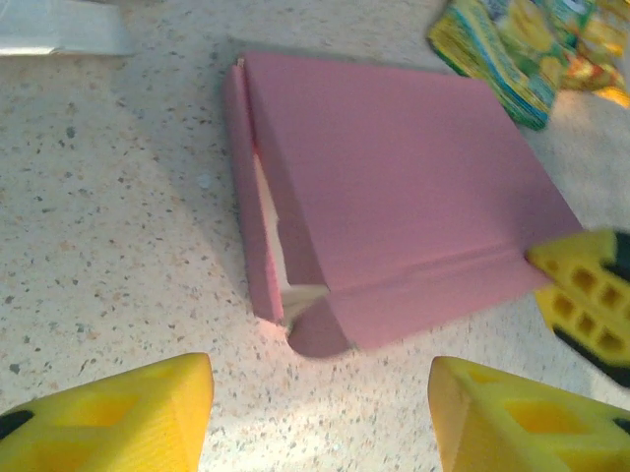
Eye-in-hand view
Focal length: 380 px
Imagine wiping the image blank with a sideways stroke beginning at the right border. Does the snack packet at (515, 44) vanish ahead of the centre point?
Yes.
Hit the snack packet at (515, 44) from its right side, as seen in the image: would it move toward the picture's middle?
Yes.
